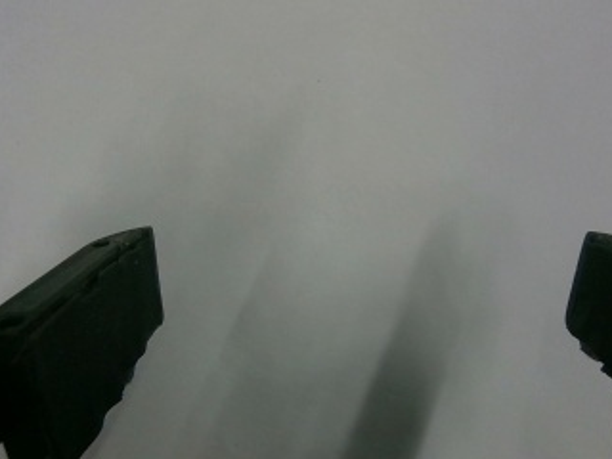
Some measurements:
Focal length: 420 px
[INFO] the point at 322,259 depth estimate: 5.5 inches
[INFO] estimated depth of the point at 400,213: 5.8 inches
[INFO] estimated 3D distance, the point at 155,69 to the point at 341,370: 5.0 inches
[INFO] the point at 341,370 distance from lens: 5.1 inches
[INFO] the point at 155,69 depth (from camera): 6.2 inches
